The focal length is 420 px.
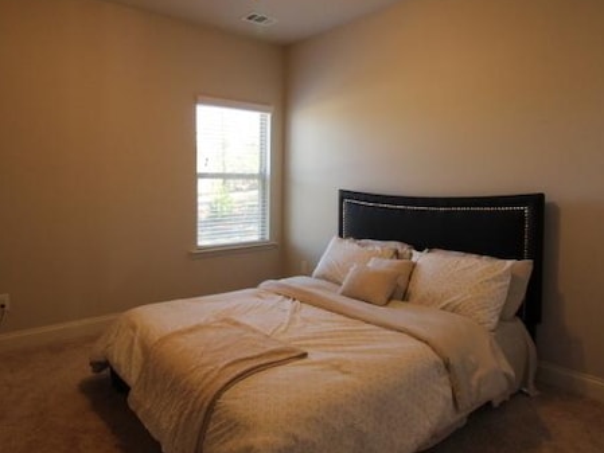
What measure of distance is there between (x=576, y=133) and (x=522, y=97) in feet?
1.32

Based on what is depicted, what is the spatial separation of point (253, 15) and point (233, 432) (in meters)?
3.32

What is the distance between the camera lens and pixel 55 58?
299 cm

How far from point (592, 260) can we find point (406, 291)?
1.07m

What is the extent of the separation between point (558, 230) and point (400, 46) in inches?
71.7

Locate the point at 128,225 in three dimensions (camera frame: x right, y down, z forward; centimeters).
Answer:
(-151, -1, 350)

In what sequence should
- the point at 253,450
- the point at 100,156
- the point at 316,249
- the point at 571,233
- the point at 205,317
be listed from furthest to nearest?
the point at 316,249
the point at 100,156
the point at 571,233
the point at 205,317
the point at 253,450

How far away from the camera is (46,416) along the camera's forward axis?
2224 millimetres

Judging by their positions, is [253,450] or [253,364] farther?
[253,364]

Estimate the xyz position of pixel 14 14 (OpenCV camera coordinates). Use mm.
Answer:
(-2103, -1552, 2781)

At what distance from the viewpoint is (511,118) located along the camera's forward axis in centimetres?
295

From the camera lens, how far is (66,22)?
301cm

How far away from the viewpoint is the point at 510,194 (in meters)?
2.96

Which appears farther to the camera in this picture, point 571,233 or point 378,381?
point 571,233

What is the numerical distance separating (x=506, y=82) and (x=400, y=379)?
218 centimetres

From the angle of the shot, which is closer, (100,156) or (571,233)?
(571,233)

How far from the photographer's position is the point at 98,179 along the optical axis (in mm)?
3291

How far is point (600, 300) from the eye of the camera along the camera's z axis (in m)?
2.71

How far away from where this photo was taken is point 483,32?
9.91 ft

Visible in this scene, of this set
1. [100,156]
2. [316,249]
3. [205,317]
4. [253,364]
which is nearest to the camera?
[253,364]

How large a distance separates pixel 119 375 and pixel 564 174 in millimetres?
2904

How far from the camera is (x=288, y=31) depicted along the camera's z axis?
4003 millimetres

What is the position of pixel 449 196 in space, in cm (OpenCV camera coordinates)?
(108, -23, 324)
